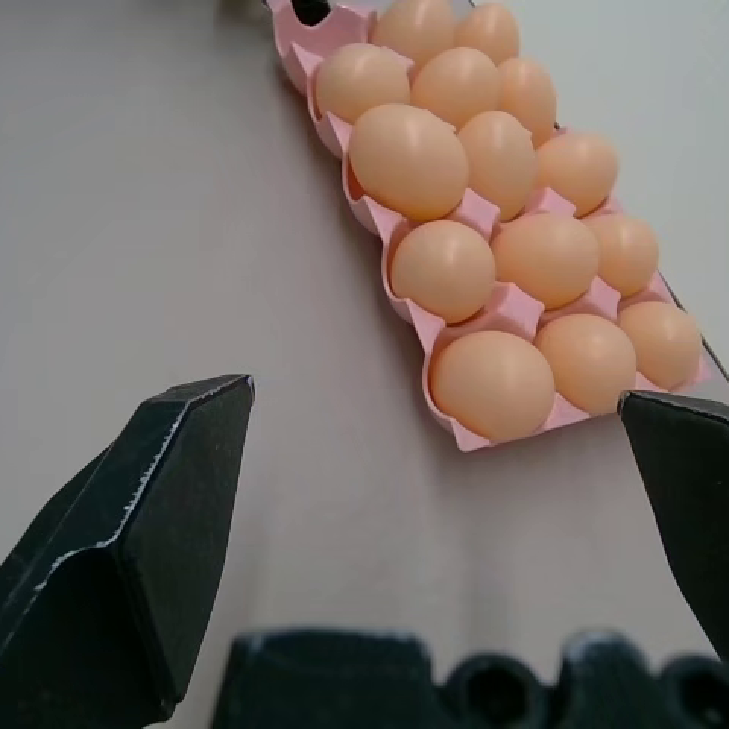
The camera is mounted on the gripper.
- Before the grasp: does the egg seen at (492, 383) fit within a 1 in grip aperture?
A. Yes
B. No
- B
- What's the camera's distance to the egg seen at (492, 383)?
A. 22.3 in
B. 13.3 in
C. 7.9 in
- C
